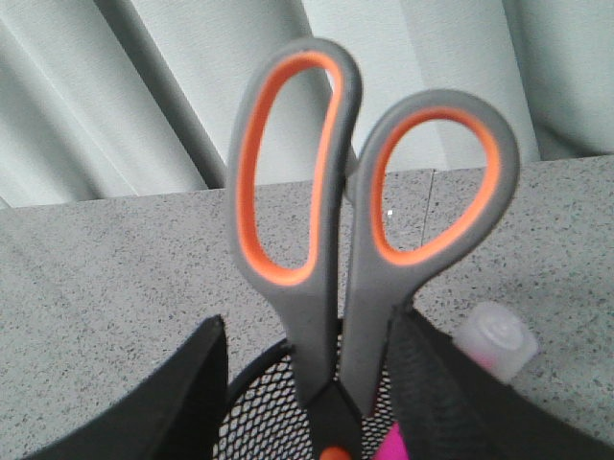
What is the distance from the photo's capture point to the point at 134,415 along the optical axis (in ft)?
0.238

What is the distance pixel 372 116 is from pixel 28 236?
1.206 feet

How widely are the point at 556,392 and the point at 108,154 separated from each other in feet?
1.276

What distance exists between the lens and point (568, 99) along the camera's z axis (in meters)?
0.335

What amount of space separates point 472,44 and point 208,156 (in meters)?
0.248

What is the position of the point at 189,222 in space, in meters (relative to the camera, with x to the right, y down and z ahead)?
(-0.103, 0.002, 0.399)

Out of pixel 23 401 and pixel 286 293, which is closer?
pixel 286 293

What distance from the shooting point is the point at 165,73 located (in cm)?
38.5

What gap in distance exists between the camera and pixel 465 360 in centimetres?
8.5

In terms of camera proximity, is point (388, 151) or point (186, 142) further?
point (186, 142)

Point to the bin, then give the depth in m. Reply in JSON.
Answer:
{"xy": [278, 413], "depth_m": 0.147}

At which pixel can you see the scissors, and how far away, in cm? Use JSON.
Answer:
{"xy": [326, 220], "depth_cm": 12.4}

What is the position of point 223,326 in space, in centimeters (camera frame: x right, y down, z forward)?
(-2.0, 2.4, 10.6)

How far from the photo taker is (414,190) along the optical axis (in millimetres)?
337

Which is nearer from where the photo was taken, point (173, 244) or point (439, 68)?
point (439, 68)

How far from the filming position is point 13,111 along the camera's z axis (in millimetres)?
458

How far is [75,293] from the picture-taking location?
0.374 meters

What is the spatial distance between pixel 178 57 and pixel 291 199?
13.3cm

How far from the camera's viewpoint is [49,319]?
35.9 centimetres
